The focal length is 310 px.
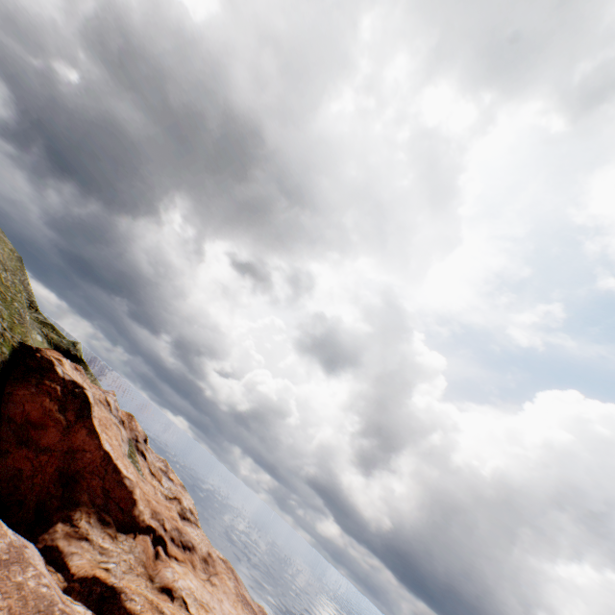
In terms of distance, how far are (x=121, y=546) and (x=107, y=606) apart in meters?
6.68

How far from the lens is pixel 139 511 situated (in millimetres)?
34312

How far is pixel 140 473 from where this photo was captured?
45.3 meters

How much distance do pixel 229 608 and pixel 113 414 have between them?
2925 centimetres

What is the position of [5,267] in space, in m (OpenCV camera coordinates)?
(-57.77, -7.62, 58.78)

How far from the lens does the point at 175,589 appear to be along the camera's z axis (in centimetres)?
3188

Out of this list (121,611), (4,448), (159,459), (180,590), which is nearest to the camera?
(121,611)

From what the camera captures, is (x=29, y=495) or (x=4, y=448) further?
(x=4, y=448)

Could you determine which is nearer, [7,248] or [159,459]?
[159,459]

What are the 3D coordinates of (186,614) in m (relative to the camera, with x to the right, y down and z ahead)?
(-11.86, 30.19, 30.23)

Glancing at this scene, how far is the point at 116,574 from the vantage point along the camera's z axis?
89.2 ft

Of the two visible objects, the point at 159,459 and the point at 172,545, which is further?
the point at 159,459

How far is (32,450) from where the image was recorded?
30234 mm

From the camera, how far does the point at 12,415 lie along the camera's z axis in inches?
1228

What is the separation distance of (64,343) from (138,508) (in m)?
35.3

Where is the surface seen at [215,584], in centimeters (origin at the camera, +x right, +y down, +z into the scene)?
(-1150, 3474, 3853)

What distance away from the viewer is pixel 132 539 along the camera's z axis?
3272cm

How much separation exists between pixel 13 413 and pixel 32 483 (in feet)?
25.3

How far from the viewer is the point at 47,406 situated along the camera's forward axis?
108ft

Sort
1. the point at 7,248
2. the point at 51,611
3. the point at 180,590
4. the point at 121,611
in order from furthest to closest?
the point at 7,248, the point at 180,590, the point at 121,611, the point at 51,611

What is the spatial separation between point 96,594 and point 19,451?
49.5ft

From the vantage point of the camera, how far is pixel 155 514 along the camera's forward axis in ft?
119

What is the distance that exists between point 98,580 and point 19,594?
11.9 meters
